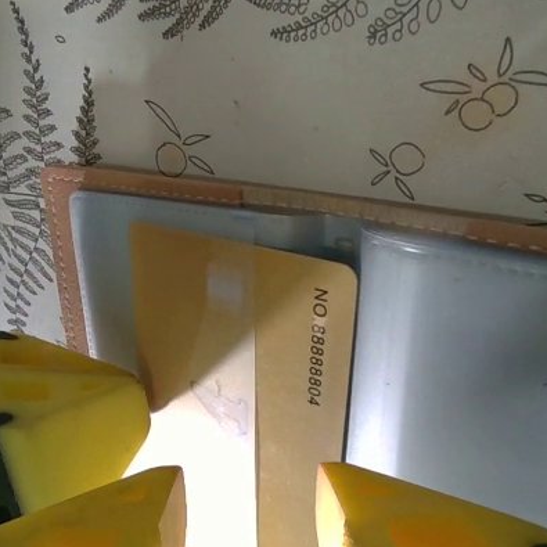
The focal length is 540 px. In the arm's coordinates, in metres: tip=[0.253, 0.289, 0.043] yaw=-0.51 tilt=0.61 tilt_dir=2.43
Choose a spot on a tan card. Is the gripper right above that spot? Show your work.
Tan card: at (245, 327)
Going straight down, the gripper lands at: (313, 427)
Gap right in the image ≈ -0.016 m
Gap up in the image ≈ 0.020 m
Image right, in the arm's axes = (cos(yaw), sin(yaw)) = (cos(-0.51), sin(-0.51)) = (0.873, -0.488)
Image up, in the arm's axes = (-sin(yaw), cos(yaw)) = (0.488, 0.873)
Move = gap right × image right + gap up × image up = -0.016 × (0.873, -0.488) + 0.020 × (0.488, 0.873) = (-0.004, 0.025) m
Target = tip + move = (0.253, 0.289) + (-0.004, 0.025) = (0.249, 0.314) m
Distance to move = √((-0.004)² + 0.025²) = 0.025 m
Lined up (within 0.02 m)? 0.025 ≥ 0.02, so no
